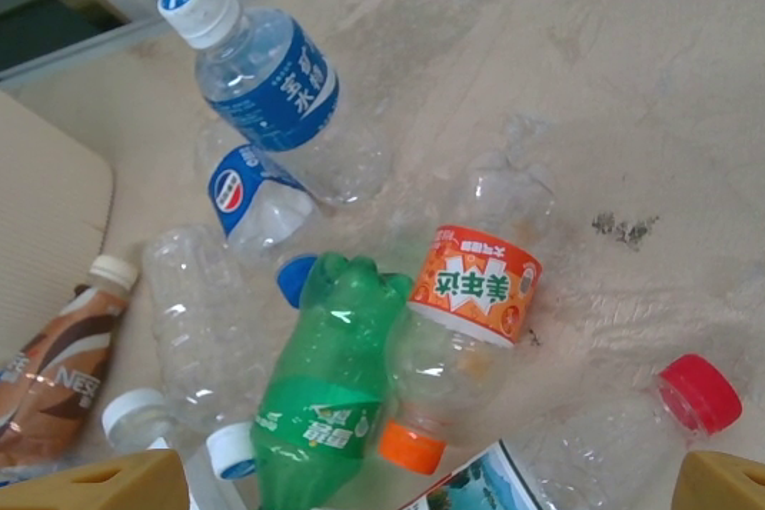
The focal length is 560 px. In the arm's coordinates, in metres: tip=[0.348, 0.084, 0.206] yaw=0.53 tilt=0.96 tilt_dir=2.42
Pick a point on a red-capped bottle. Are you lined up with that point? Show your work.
Red-capped bottle: at (544, 506)
Going straight down, the gripper lands at: (600, 507)
Error right in the picture ≈ -0.013 m
Error up in the picture ≈ 0.000 m
Picture right, in the arm's axes = (cos(yaw), sin(yaw)) = (cos(0.53), sin(0.53)) = (0.863, 0.506)
Picture up, in the arm's axes = (-sin(yaw), cos(yaw)) = (-0.506, 0.863)
Move = error right × picture right + error up × picture up = -0.013 × (0.863, 0.506) + 0.000 × (-0.506, 0.863) = (-0.011, -0.007) m
Target = tip + move = (0.348, 0.084) + (-0.011, -0.007) = (0.337, 0.077) m
Length of the move = √((-0.011)² + (-0.007)²) = 0.013 m
Lined up (within 0.02 m)? 0.013 < 0.02, so yes
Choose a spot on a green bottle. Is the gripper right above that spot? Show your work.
Green bottle: at (322, 392)
Going straight down, the gripper lands at: (600, 507)
Error right in the picture ≈ -0.121 m
Error up in the picture ≈ 0.053 m
Picture right, in the arm's axes = (cos(yaw), sin(yaw)) = (cos(0.53), sin(0.53)) = (0.863, 0.506)
Picture up, in the arm's axes = (-sin(yaw), cos(yaw)) = (-0.506, 0.863)
Move = error right × picture right + error up × picture up = -0.121 × (0.863, 0.506) + 0.053 × (-0.506, 0.863) = (-0.131, -0.015) m
Target = tip + move = (0.348, 0.084) + (-0.131, -0.015) = (0.217, 0.069) m
Length of the move = √((-0.131)² + (-0.015)²) = 0.132 m
Lined up (within 0.02 m)? 0.132 ≥ 0.02, so no
